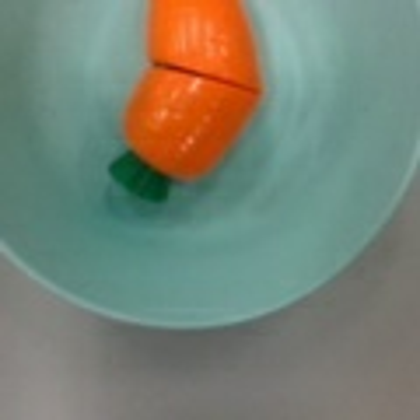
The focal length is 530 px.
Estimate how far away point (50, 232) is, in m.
0.163
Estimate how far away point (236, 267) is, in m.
0.176
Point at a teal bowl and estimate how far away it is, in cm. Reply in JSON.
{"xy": [330, 152], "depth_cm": 17.9}
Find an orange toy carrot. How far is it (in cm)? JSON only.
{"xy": [201, 85], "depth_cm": 15.0}
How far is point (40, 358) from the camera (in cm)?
20.9
